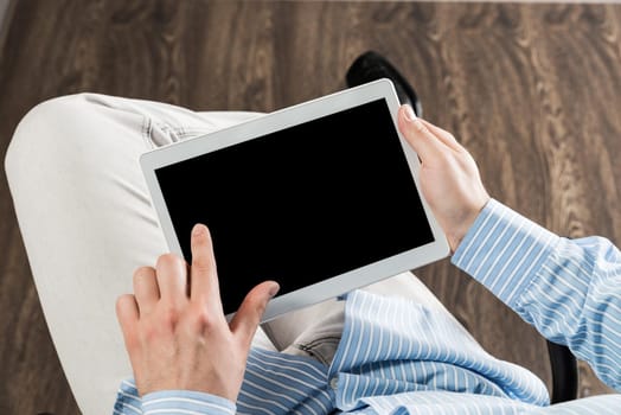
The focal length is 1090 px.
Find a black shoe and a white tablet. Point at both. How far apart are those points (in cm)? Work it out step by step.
Black shoe: at (381, 71), depth ~ 165.8 cm
White tablet: at (301, 198), depth ~ 105.0 cm
Offset in the image plane ~ 22.8 cm
Depth offset = 165.8 - 105.0 = 60.8 cm
Total distance = sqrt(offset in the image plane**2 + depth offset**2) = sqrt(22.8**2 + 60.8**2) = 64.9 cm
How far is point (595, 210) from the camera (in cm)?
170.7
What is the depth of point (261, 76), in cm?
181.7
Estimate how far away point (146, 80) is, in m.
1.792
